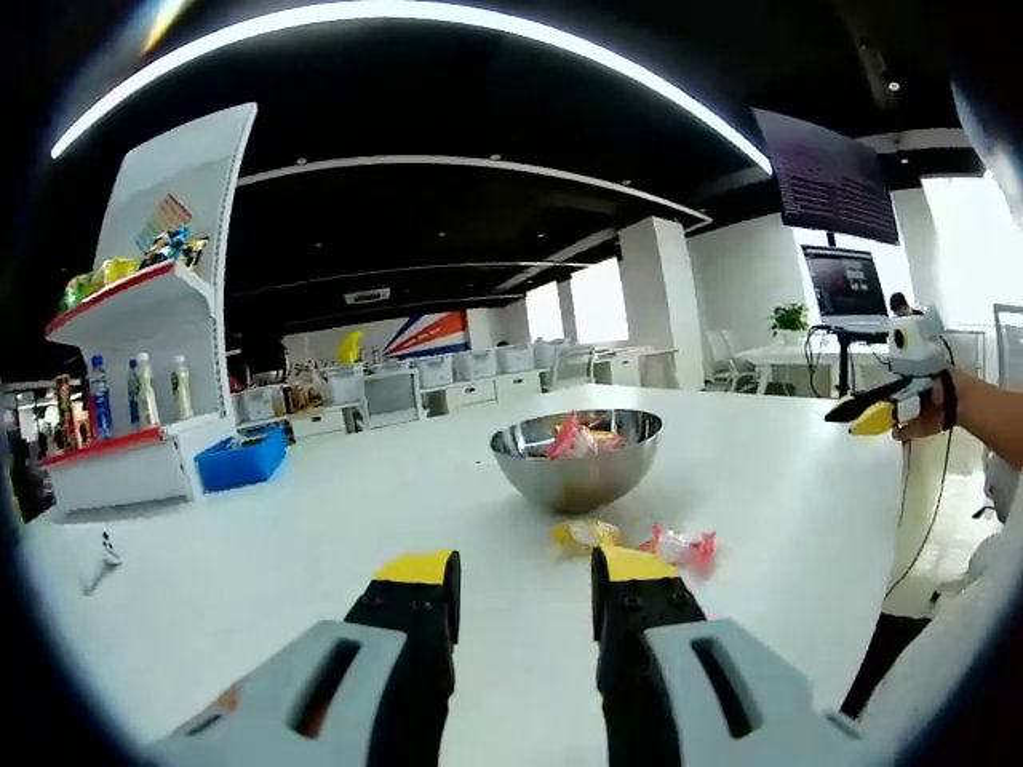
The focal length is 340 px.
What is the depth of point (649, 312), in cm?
424.8
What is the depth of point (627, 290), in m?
4.55
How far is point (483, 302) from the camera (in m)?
6.16
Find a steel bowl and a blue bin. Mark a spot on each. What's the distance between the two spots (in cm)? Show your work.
Steel bowl: at (566, 486), depth ~ 30.3 cm
Blue bin: at (240, 462), depth ~ 52.6 cm
Offset across the image ~ 66.0 cm
Depth offset = 52.6 - 30.3 = 22.3 cm
Total distance = sqrt(offset across the image**2 + depth offset**2) = sqrt(66.0**2 + 22.3**2) = 69.7 cm
